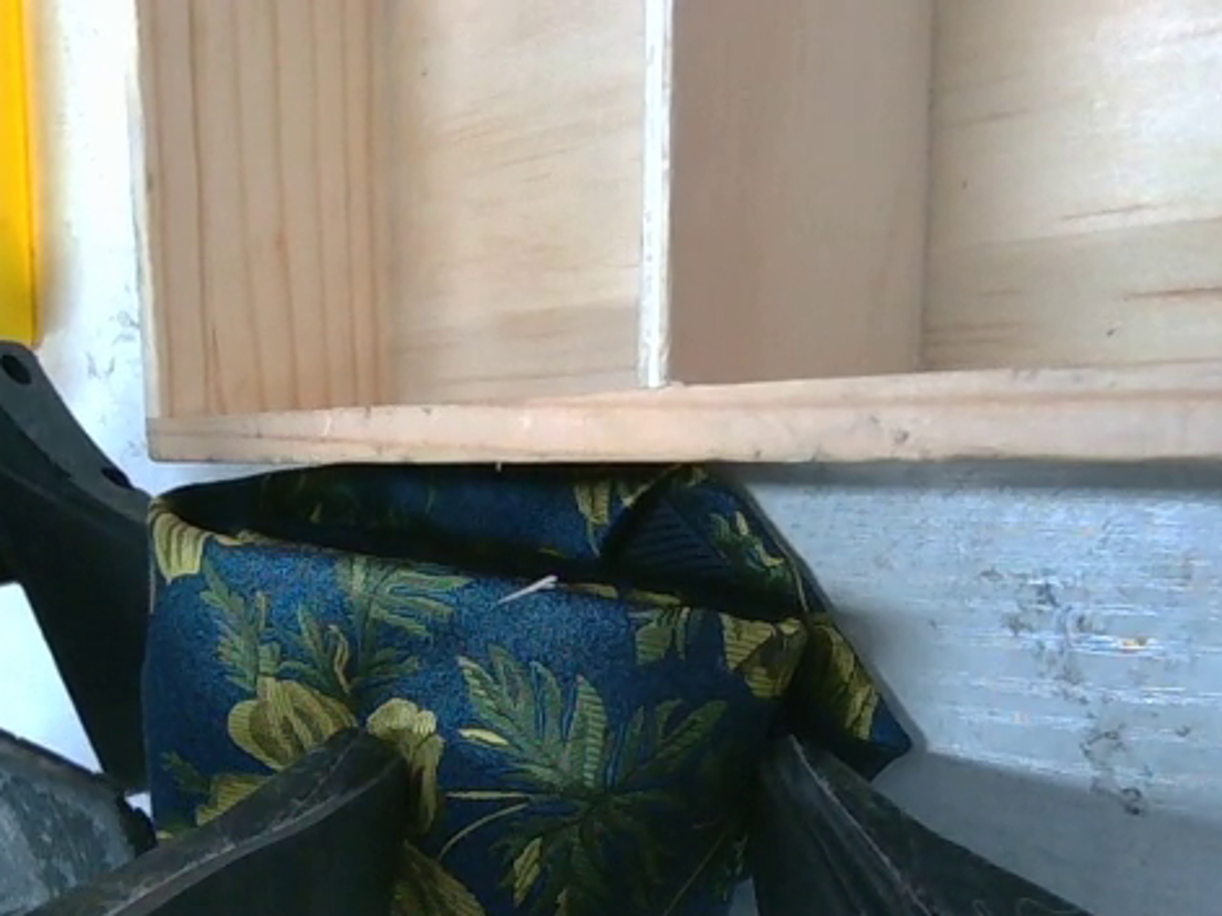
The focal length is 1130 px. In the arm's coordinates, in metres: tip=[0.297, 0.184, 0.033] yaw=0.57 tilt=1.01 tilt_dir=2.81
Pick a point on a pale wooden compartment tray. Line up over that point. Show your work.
Pale wooden compartment tray: pixel (569, 229)
Where the gripper would land: (573, 756)
Gap right in the image ≈ -0.026 m
Gap up in the image ≈ 0.075 m
Image right, in the arm's axes = (cos(yaw), sin(yaw)) = (cos(0.57), sin(0.57)) = (0.842, 0.540)
Image up, in the arm's axes = (-sin(yaw), cos(yaw)) = (-0.540, 0.842)
Move = gap right * image right + gap up * image up = -0.026 * (0.842, 0.540) + 0.075 * (-0.540, 0.842) = (-0.062, 0.049) m
Target = tip + move = (0.297, 0.184) + (-0.062, 0.049) = (0.235, 0.233) m
Length of the move = sqrt((-0.062)^2 + 0.049^2) = 0.079 m
Lined up before the move (within 0.02 m)? 0.079 >= 0.02, so no
